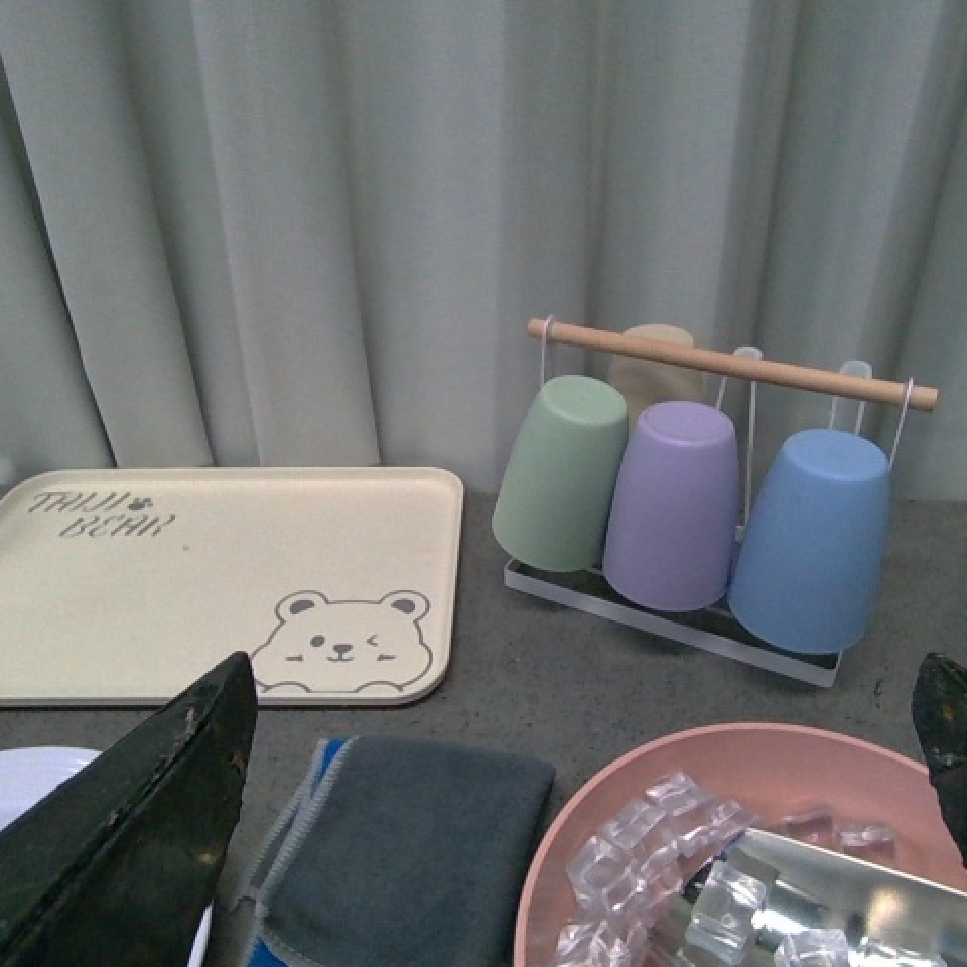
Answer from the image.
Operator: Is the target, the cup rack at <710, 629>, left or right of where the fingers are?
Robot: Right for the cup rack at <710, 629>.
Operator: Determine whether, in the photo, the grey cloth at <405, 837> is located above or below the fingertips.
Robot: In the photo, the grey cloth at <405, 837> is below the fingertips.
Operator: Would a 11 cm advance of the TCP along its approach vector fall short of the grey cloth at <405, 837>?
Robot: yes
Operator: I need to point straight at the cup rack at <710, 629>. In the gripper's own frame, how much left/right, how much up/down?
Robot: The sideways and vertical offset from the gripper's axis to the cup rack at <710, 629> is 12.3 cm to the right and 26.0 cm down.
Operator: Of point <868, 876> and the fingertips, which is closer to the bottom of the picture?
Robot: Point <868, 876> is closer to the bottom edge than the fingertips.
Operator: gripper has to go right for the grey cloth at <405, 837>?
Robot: no
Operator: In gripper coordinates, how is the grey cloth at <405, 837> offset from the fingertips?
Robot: You'd move 5.5 cm to the left, 26.3 cm down and 17.2 cm forward.
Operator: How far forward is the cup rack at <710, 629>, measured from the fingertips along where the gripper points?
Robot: That'd be 32.2 cm.
